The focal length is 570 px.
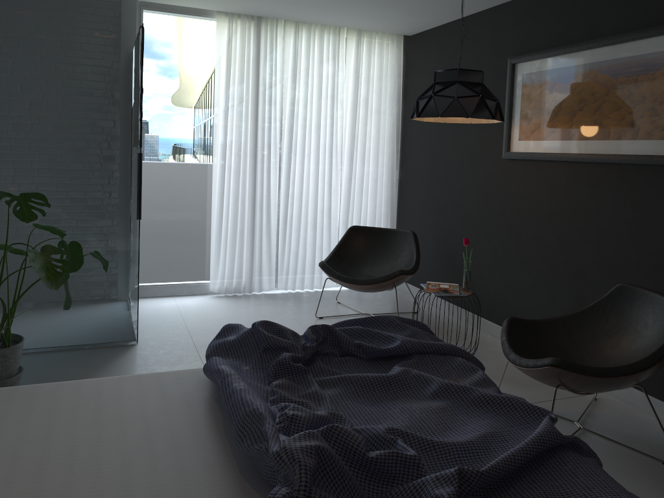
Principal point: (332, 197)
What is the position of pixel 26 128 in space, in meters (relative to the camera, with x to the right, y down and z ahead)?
(-1.85, -0.42, 3.47)

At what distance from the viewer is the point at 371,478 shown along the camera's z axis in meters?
1.45

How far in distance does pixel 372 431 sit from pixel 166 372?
987mm

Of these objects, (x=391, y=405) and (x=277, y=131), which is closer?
(x=391, y=405)

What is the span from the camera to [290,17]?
16.3ft

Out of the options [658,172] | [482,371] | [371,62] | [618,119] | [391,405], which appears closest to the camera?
[391,405]

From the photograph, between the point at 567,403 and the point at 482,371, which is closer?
the point at 482,371

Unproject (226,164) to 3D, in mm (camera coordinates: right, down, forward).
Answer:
(-939, -299, 5105)

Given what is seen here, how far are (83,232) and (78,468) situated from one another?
7.60 ft

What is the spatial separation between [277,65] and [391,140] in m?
1.32

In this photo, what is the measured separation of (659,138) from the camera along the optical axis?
119 inches

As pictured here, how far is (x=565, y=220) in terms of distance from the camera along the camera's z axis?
3.64 metres

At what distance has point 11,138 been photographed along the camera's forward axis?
136 inches

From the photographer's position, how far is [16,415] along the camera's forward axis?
1851mm

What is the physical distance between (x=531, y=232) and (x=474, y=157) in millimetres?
863

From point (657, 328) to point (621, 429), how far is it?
55 cm

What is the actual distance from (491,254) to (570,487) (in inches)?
118

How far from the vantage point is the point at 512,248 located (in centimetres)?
411

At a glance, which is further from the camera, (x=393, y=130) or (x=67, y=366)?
(x=393, y=130)

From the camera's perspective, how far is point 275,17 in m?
5.01

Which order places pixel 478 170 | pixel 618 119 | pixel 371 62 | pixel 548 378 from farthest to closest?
1. pixel 371 62
2. pixel 478 170
3. pixel 618 119
4. pixel 548 378

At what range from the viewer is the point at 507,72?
13.5 ft

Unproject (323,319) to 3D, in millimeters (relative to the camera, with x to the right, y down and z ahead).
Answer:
(-70, 967, 4558)
